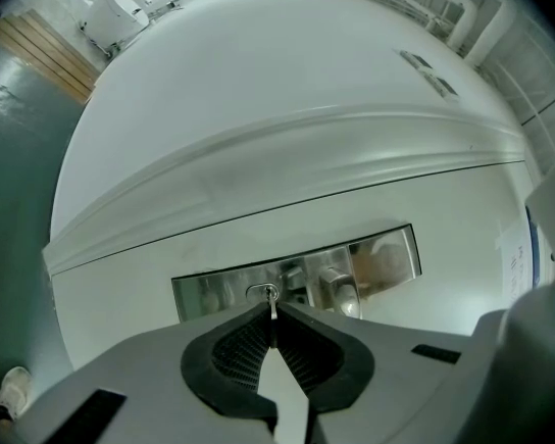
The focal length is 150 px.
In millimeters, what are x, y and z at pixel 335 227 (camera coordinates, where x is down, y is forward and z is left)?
(6, 173, -67)

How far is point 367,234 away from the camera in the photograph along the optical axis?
0.166m

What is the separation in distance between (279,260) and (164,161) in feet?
0.701

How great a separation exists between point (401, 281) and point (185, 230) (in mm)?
287

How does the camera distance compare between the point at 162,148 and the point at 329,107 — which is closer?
the point at 329,107

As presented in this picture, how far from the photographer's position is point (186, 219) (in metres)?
0.188

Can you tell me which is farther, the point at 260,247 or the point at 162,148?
the point at 162,148

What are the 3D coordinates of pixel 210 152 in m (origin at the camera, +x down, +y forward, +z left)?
(-0.090, 0.180, 0.085)

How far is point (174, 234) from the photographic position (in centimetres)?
19.0

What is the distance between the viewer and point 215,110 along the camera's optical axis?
0.692ft

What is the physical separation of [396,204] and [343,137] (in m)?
0.109

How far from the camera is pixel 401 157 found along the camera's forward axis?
0.176 meters

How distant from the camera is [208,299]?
168 millimetres

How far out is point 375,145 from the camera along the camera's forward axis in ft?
0.572

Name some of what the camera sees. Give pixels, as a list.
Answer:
- white door [282, 82]
- small silver key [271, 301]

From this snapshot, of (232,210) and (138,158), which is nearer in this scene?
(232,210)

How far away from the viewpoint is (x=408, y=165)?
0.177 meters

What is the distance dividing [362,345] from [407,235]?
17.3 cm
